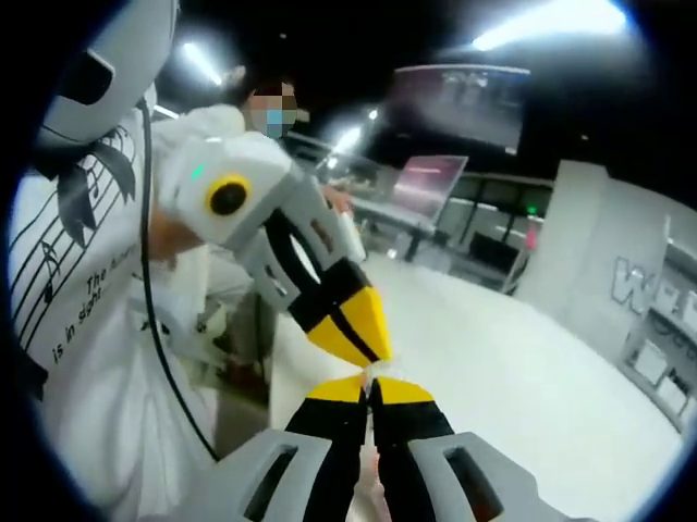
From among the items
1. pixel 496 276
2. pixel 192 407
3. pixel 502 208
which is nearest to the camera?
pixel 192 407

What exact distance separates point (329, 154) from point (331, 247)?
4.596 metres

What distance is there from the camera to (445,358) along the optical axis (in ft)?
0.801

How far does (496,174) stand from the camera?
3228 millimetres

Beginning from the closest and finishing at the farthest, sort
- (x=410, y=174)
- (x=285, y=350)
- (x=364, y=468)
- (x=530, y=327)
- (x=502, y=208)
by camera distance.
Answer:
(x=364, y=468) < (x=285, y=350) < (x=530, y=327) < (x=410, y=174) < (x=502, y=208)

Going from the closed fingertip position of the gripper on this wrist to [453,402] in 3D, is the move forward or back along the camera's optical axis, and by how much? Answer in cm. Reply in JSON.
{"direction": "forward", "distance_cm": 4.3}

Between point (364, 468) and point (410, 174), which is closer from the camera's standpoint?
point (364, 468)

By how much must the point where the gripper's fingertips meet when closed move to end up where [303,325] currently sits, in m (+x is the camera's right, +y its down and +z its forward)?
(-0.051, -0.019, 0.015)

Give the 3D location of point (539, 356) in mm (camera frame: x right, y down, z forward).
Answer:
(356, 175, 343)

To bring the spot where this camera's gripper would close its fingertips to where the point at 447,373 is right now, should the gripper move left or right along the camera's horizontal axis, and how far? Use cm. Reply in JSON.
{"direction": "right", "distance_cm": 7.6}

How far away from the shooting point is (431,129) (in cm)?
64.6

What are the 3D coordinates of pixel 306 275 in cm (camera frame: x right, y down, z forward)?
(-3.8, 0.4, 15.1)

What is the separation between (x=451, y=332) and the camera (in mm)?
322

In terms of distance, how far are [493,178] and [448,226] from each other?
1.264 m

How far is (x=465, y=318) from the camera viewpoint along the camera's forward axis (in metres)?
0.407

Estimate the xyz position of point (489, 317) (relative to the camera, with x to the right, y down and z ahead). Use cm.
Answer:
(29.5, 11.1, 47.7)

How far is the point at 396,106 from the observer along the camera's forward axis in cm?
73.1

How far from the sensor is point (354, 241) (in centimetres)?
14.7

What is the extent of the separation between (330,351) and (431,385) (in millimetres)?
111

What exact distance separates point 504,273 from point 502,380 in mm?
2716

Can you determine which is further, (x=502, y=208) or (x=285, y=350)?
(x=502, y=208)

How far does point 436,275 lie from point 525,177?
11.239ft

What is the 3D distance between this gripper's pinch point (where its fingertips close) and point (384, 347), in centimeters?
1.0

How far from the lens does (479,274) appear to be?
2341mm

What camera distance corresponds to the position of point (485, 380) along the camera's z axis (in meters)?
0.219

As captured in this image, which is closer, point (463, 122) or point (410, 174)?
point (463, 122)

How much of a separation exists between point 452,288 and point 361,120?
376.4 centimetres
